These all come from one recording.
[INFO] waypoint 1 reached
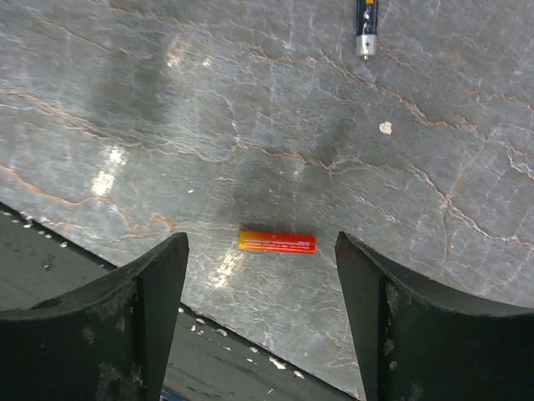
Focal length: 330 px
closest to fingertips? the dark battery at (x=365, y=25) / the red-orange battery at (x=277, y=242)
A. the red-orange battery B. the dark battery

A

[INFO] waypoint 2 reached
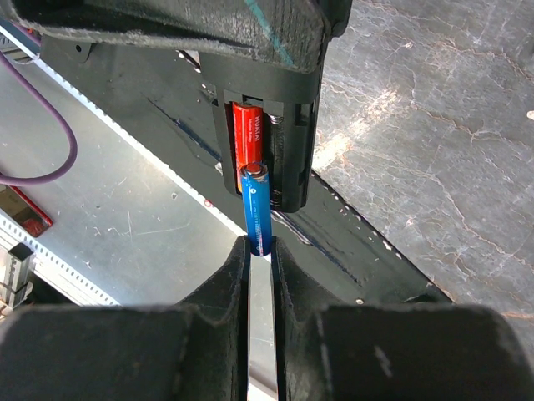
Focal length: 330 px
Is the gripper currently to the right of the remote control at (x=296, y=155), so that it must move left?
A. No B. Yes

A

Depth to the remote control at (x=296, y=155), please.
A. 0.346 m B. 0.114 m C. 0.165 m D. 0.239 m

B

